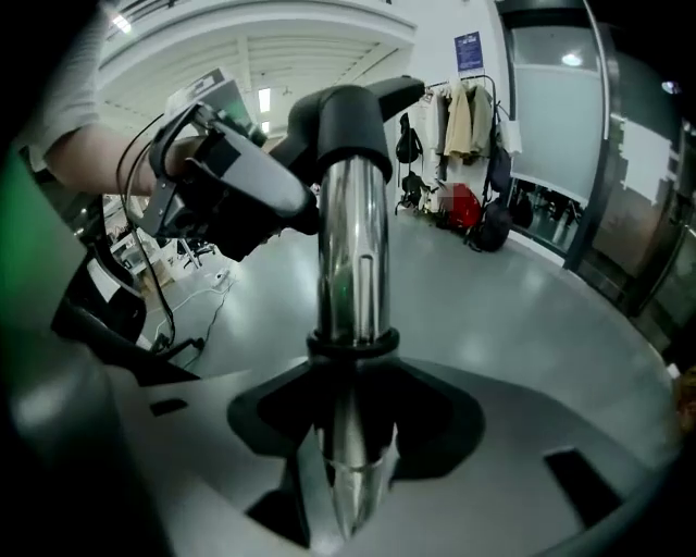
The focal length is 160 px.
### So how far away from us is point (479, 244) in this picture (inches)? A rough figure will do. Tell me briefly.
That's 50 in.

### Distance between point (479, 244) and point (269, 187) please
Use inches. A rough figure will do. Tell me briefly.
Somewhere around 67 in.

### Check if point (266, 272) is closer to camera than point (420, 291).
nope

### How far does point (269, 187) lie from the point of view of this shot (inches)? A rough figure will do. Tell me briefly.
Estimated at 4 in.

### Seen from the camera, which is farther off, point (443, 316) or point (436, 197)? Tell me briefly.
Point (436, 197) is the farther one.

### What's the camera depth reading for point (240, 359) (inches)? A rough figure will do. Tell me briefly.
Maybe 27 in.

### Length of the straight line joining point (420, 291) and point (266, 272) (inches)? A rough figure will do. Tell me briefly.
Close to 49 in.

